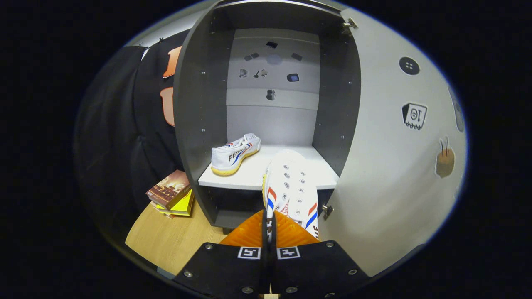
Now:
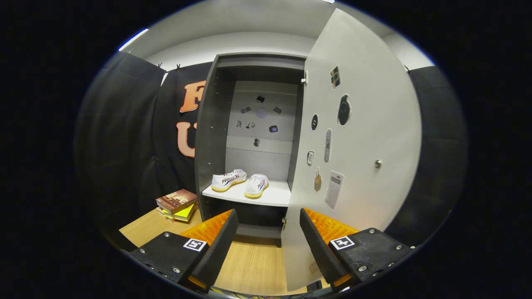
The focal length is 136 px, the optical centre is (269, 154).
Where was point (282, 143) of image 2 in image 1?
[306, 95]
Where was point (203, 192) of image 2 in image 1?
[200, 180]
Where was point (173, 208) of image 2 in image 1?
[168, 202]
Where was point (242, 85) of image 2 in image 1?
[244, 32]
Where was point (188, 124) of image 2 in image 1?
[172, 89]
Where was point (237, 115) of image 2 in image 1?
[239, 63]
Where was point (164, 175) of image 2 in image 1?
[155, 156]
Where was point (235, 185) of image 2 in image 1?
[247, 159]
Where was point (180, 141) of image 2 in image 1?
[166, 111]
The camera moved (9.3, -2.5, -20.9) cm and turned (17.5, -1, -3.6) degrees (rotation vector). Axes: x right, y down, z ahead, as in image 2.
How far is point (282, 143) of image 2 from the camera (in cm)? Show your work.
Match in image 1: (306, 95)
Lens distortion: too large to triangulate
Depth by eye ≈ 72.5 cm
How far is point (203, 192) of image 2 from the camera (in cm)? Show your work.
Match in image 1: (200, 180)
Lens distortion: too large to triangulate
Depth by eye ≈ 46.6 cm
